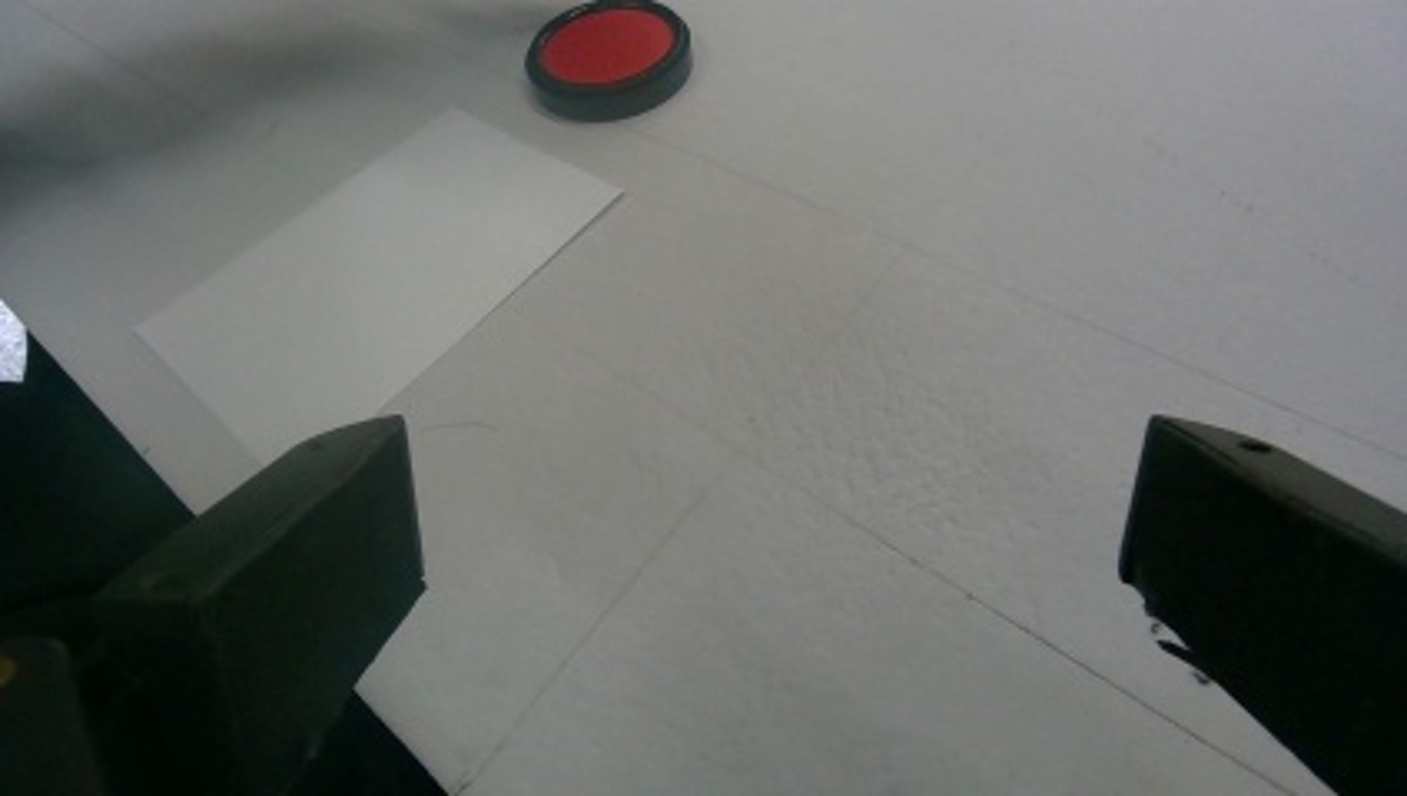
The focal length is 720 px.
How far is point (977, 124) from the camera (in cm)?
26.2
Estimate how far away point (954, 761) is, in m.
0.154
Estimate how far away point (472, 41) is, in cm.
33.2
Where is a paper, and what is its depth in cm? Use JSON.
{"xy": [333, 310], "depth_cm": 24.9}
